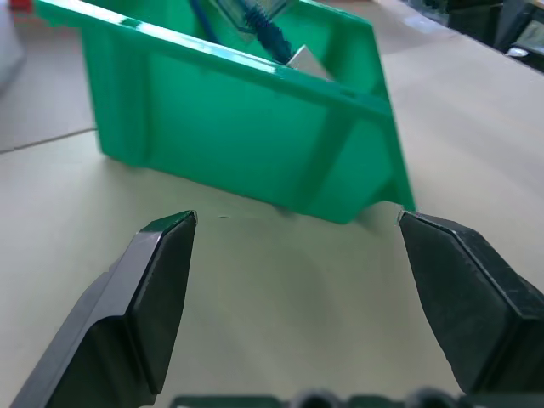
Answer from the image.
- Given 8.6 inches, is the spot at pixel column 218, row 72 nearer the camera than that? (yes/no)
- Yes.
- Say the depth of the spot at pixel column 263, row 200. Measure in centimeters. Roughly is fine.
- 19 centimeters.
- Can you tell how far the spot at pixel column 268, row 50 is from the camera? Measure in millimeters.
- 205 millimeters.
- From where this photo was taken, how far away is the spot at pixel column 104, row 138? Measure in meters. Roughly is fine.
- 0.18 meters.
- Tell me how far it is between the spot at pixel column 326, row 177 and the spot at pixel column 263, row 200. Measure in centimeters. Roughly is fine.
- 4 centimeters.
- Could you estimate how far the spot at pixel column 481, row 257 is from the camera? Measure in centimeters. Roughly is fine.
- 7 centimeters.
